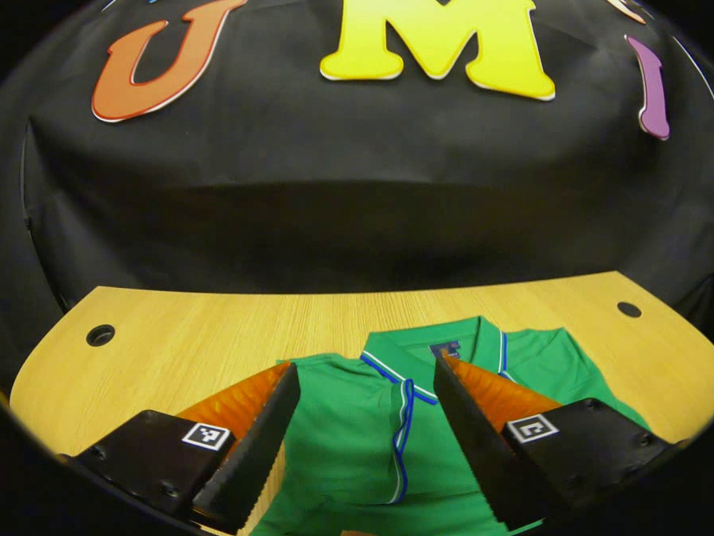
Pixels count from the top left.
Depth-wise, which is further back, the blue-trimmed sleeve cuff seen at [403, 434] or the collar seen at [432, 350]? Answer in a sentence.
Depth comparison of the blue-trimmed sleeve cuff seen at [403, 434] and the collar seen at [432, 350]: the farther is the collar.
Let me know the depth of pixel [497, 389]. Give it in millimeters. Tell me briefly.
The depth of pixel [497, 389] is 95 millimeters.
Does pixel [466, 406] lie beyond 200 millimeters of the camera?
No.
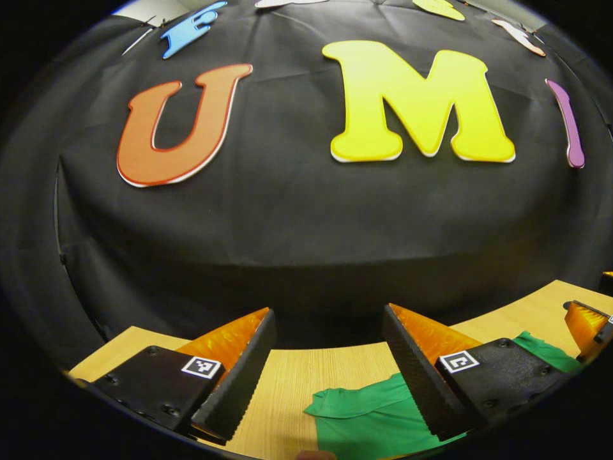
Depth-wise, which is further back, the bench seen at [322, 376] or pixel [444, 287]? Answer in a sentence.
Depth comparison of the bench seen at [322, 376] and pixel [444, 287]: the farther is pixel [444, 287].
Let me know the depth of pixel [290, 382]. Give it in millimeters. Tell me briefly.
The depth of pixel [290, 382] is 237 millimeters.
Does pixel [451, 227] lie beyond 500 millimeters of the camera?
No.
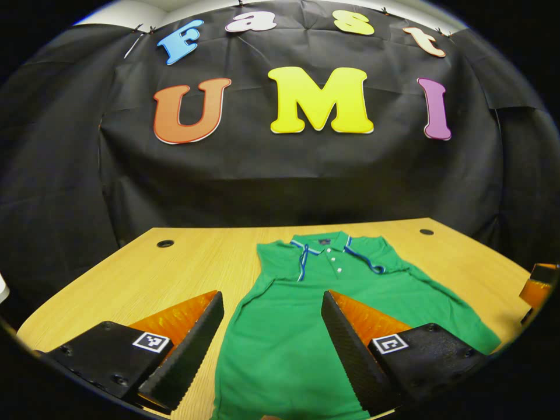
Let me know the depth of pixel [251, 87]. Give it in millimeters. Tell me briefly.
The depth of pixel [251, 87] is 517 millimeters.
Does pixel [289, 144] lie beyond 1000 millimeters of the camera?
No.
